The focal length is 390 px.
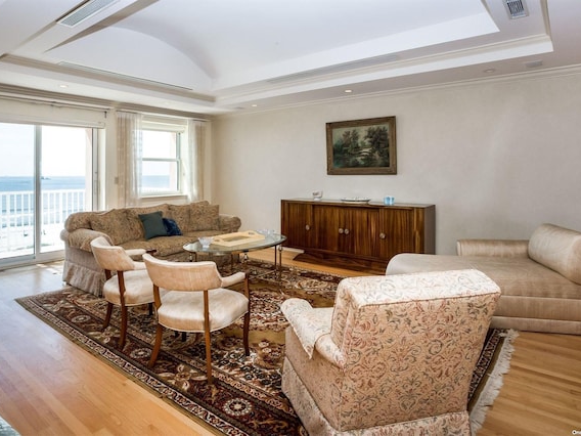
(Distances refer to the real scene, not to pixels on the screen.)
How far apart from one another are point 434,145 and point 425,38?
164 cm

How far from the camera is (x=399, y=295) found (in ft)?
5.17

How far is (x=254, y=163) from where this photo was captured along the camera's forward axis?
735 centimetres

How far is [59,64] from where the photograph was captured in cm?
462

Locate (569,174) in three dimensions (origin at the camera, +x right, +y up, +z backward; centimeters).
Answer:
(309, 48, -440)

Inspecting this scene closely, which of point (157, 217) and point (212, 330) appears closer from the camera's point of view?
point (212, 330)

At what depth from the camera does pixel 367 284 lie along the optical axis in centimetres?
161

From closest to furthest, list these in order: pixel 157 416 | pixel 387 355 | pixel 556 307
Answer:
pixel 387 355 → pixel 157 416 → pixel 556 307

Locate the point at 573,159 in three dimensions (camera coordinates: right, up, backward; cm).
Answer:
(311, 65, -437)

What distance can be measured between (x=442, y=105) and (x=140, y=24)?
3955 millimetres

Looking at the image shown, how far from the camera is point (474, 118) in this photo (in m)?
4.96

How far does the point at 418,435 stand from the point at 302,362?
64cm

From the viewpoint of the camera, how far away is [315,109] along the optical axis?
21.0 ft

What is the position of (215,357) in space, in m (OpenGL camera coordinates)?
(-0.56, -1.04, -2.88)

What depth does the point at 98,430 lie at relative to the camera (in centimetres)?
205

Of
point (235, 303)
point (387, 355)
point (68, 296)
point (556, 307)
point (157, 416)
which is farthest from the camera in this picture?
point (68, 296)

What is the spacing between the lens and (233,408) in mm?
2260

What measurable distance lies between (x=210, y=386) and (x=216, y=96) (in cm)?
523

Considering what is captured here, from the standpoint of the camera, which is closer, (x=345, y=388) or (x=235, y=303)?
(x=345, y=388)

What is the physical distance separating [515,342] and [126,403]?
2.94m

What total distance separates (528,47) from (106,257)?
169 inches

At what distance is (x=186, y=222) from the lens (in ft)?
19.5

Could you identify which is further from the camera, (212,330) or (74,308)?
(74,308)
